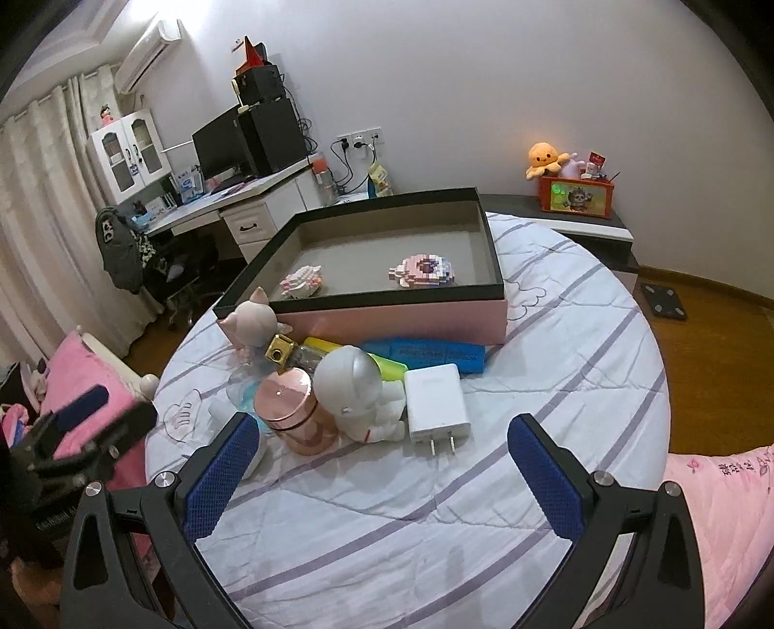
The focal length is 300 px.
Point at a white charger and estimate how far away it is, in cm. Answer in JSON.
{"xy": [436, 404], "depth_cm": 18.5}
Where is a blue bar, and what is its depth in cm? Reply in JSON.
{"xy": [426, 353], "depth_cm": 22.7}
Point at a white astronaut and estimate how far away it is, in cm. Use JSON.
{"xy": [356, 387], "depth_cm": 16.7}
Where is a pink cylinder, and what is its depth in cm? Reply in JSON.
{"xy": [290, 407], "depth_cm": 17.4}
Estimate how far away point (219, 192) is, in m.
1.458
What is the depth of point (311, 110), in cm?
120.5
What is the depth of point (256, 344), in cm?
23.3
